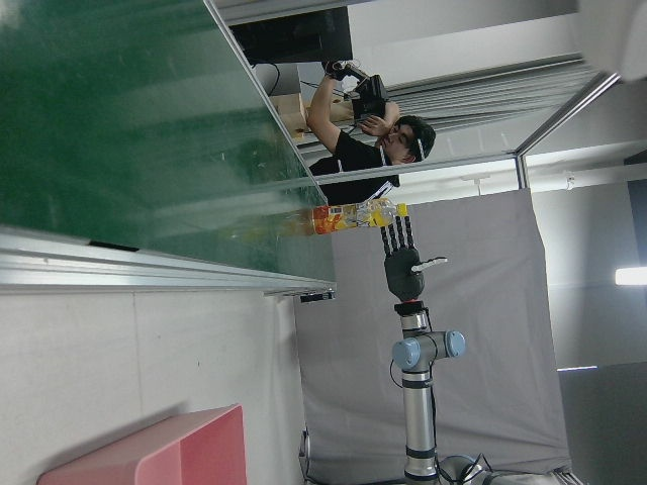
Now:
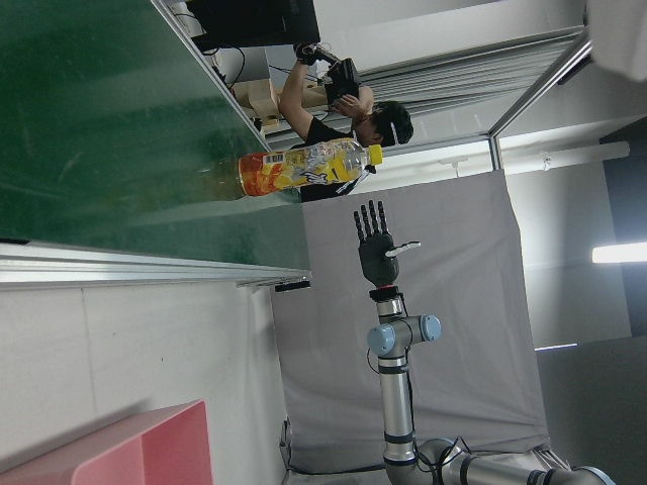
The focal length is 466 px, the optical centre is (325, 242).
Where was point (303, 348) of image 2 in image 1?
[324, 359]
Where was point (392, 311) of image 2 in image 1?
[417, 326]
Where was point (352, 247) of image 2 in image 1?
[377, 260]
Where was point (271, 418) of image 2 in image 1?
[292, 428]
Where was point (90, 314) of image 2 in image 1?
[139, 317]
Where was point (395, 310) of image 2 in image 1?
[420, 325]
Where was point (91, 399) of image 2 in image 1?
[138, 399]
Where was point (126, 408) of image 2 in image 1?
[167, 409]
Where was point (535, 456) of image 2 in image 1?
[555, 478]
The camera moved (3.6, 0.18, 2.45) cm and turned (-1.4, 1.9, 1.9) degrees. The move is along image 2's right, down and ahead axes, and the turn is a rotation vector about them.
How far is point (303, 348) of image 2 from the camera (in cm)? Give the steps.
Same point in image 1: (324, 359)
Lens distortion: small
With the camera's turn undone = (324, 359) rotated by (1.4, -1.9, -1.9) degrees = (312, 347)
Parallax in x = 312 - 303 = 9 px, too small to triangulate
Estimated depth ~ 174.5 cm
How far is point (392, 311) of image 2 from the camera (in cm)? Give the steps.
Same point in image 1: (417, 326)
Lens distortion: small
With the camera's turn undone = (417, 326) rotated by (1.4, -1.9, -1.9) degrees = (403, 311)
Parallax in x = 403 - 392 = 11 px
Pixels from centre = 403 - 325 = 78 px
Depth = (focal length * move right - pixels from centre * move ahead) / parallax = (466 * 3.6 - 78 * 2.45) / 11 = (1677.6 - 191.1) / 11 = 1486.5 / 11 = 135.1 cm
